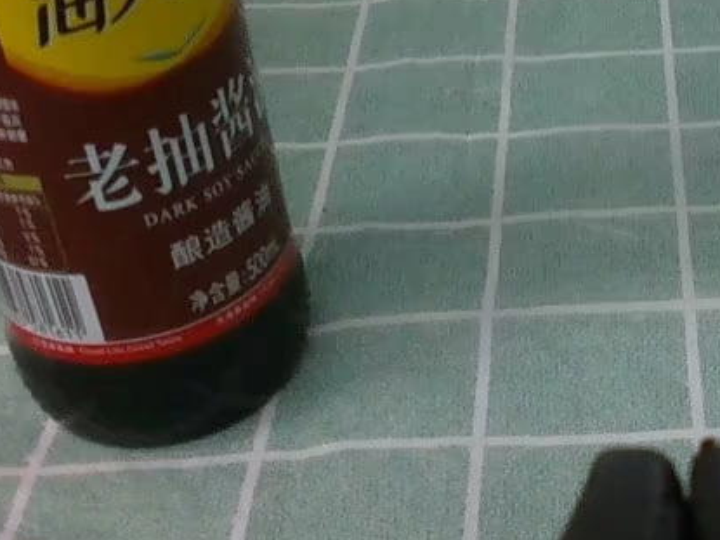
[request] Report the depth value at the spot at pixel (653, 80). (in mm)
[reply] 462 millimetres
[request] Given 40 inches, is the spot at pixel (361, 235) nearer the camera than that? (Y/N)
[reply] Y
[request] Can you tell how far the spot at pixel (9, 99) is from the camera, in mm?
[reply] 292 millimetres
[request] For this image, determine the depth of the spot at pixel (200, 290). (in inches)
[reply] 13 inches
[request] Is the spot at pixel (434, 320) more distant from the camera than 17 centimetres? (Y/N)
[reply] Y
